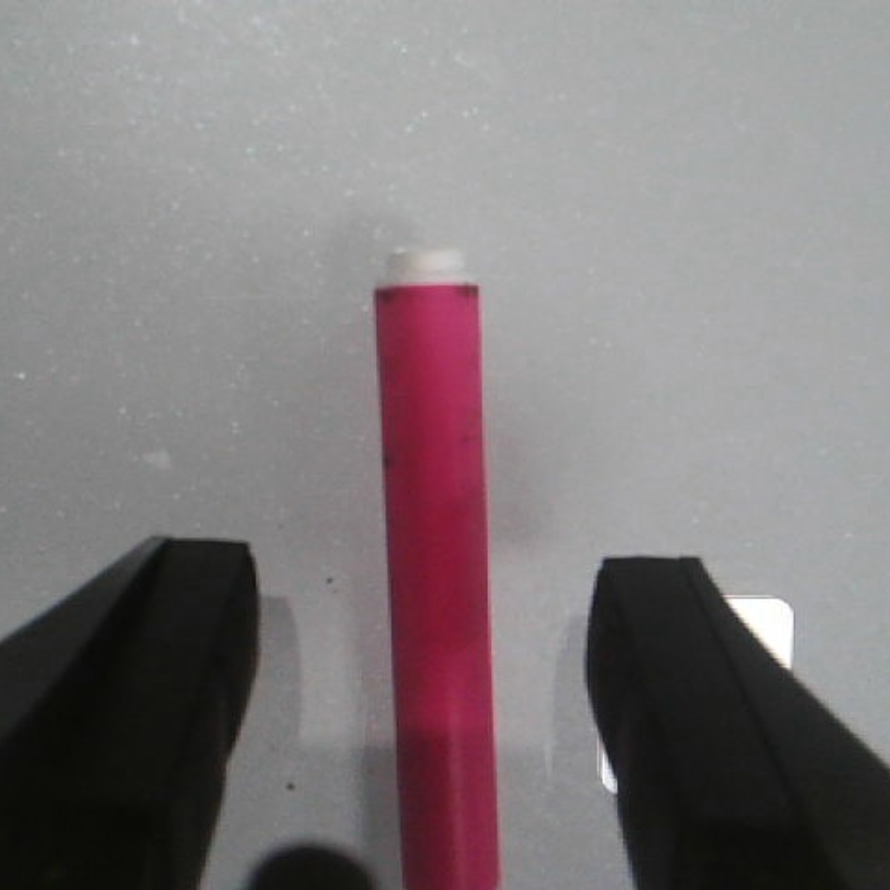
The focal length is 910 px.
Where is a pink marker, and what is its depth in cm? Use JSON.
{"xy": [427, 301], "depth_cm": 13.0}
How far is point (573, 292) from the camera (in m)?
0.148
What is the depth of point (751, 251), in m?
0.151
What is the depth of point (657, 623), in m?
0.101
